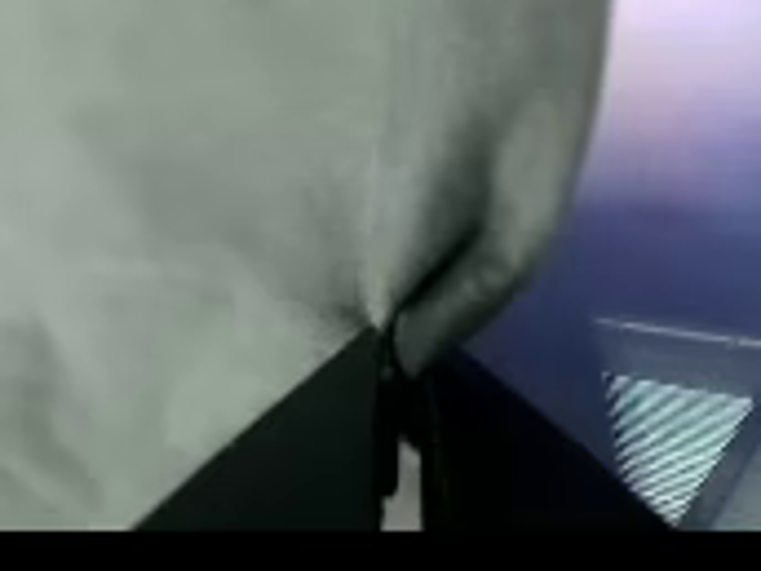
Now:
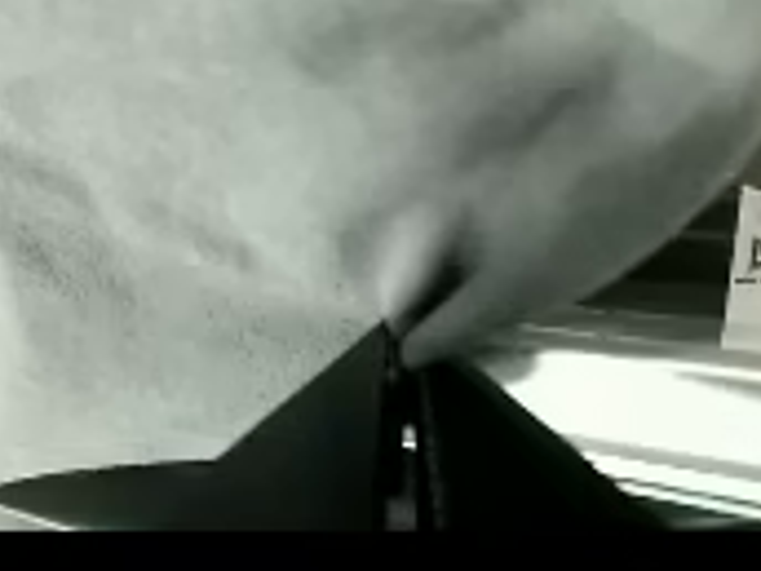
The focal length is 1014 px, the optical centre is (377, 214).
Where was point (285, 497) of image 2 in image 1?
on the gripper
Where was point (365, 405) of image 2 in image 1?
on the gripper
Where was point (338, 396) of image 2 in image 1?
on the gripper
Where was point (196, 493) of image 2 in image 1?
on the gripper
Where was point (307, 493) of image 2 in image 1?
on the gripper
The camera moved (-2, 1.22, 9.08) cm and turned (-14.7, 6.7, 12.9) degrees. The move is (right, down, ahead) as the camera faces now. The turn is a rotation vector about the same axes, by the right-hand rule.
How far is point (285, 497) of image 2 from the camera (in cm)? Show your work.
In image 1: it moves with the camera, so can't triangulate
Estimated depth ≈ 10.5 cm
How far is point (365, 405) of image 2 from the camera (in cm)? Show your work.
In image 1: it moves with the camera, so can't triangulate
Estimated depth ≈ 13.0 cm
